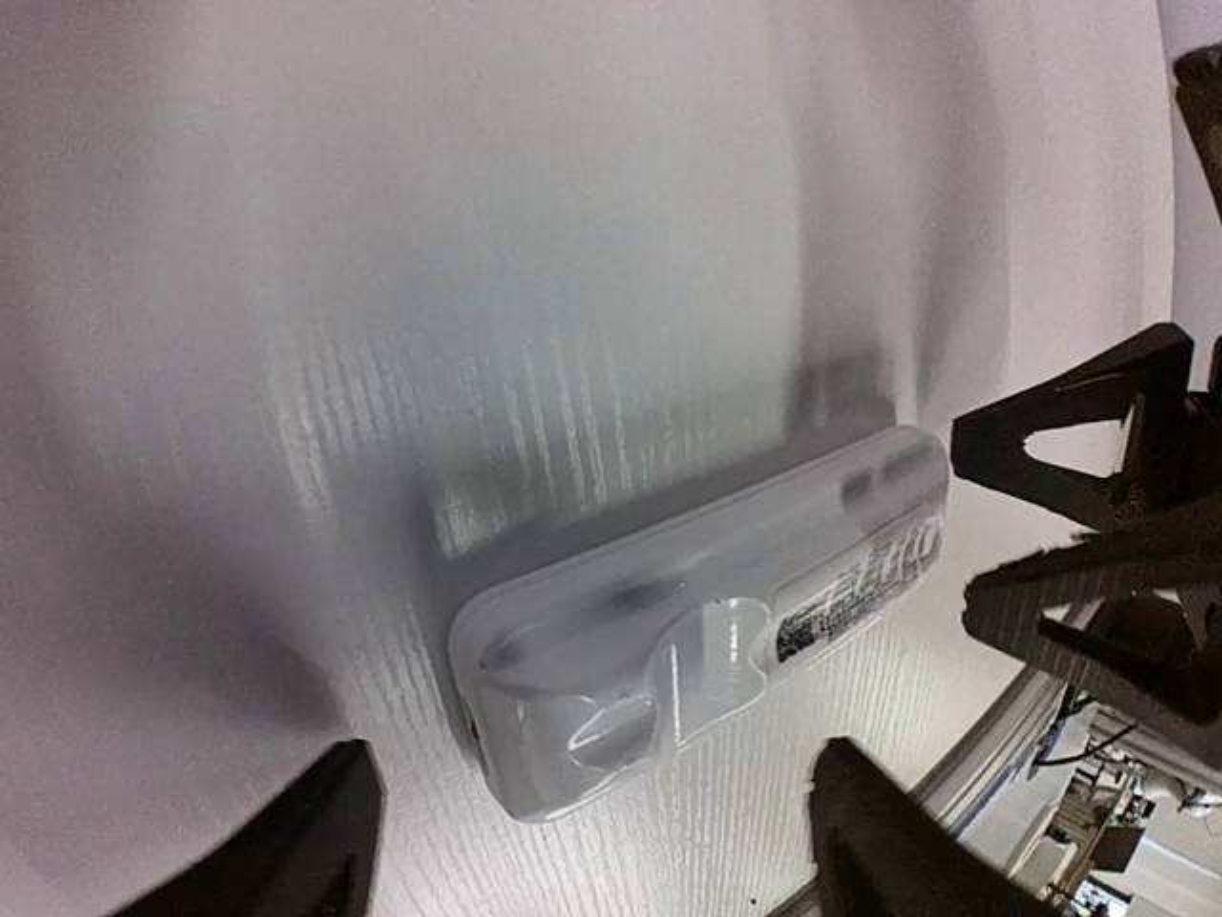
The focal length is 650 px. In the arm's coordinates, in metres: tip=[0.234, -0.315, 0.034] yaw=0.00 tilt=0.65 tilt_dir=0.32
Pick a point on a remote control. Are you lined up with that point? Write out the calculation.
Remote control: at (707, 602)
Where the gripper would land if lowered vertically: (568, 763)
Gap right in the image ~ 0.029 m
Gap up in the image ~ 0.021 m
Image right, in the arm's axes = (cos(yaw), sin(yaw)) = (cos(0.00), sin(0.00)) = (1.000, 0.000)
Image up, in the arm's axes = (-sin(yaw), cos(yaw)) = (0.000, 1.000)
Move = gap right * image right + gap up * image up = 0.029 * (1.000, 0.000) + 0.021 * (0.000, 1.000) = (0.029, 0.021) m
Goal = tip + move = (0.234, -0.315) + (0.029, 0.021) = (0.263, -0.294) m
Distance to move = sqrt(0.029**2 + 0.021**2) = 0.036 m
Lined up (within 0.02 m)? 0.036 >= 0.02, so no
